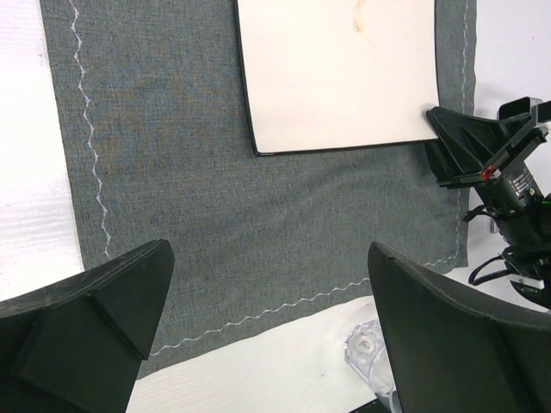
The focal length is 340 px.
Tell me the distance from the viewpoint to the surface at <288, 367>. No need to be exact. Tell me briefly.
38 cm, roughly.
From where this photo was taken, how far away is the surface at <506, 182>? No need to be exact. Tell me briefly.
The surface at <506, 182> sits about 35 cm away.
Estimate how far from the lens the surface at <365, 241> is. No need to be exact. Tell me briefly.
Approximately 41 cm.
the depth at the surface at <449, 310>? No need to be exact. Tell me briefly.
Estimated at 8 cm.
